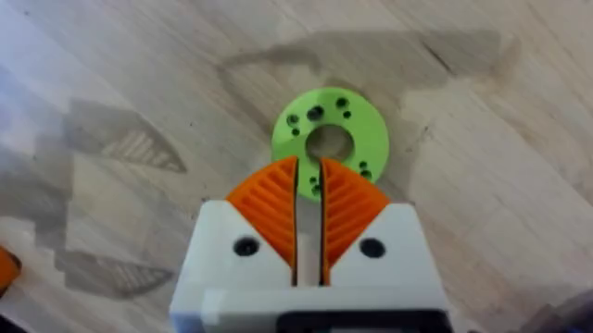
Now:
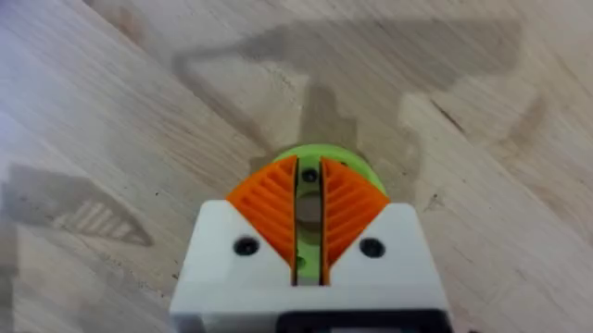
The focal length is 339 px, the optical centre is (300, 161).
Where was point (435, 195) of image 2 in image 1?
[426, 128]
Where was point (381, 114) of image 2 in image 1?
[380, 55]
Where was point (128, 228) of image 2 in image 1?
[166, 156]
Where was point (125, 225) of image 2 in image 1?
[163, 153]
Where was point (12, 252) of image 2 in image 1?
[68, 176]
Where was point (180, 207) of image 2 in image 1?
[210, 137]
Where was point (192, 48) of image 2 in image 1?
out of view
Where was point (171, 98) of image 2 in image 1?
[206, 41]
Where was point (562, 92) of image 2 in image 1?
[534, 36]
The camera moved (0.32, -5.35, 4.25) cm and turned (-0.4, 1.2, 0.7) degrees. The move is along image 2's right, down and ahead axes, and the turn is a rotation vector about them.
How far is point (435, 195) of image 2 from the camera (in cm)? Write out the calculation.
Same point in image 1: (426, 128)
Lens distortion: small
With the camera's turn undone = (426, 128) rotated by (0.4, -1.2, -0.7) degrees = (418, 124)
Shift in y = 124 - 195 = -71 px
Pixels from centre = 124 - 161 = -37 px
Depth = (focal length * move down - pixels from centre * move ahead) / shift = (339 * (-5.35) - (-37) * 4.25) / (-71) = (-1813.65 - (-157.25)) / (-71) = -1656.4 / (-71) = 23.3 cm
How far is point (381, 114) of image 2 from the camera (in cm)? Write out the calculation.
Same point in image 1: (380, 55)
Lens distortion: small
With the camera's turn undone = (380, 55) rotated by (0.4, -1.2, -0.7) degrees = (371, 52)
Shift in y = 52 - 114 = -62 px
Pixels from centre = 52 - 161 = -109 px
Depth = (focal length * move down - pixels from centre * move ahead) / shift = (339 * (-5.35) - (-109) * 4.25) / (-62) = (-1813.65 - (-463.25)) / (-62) = -1350.4 / (-62) = 21.8 cm
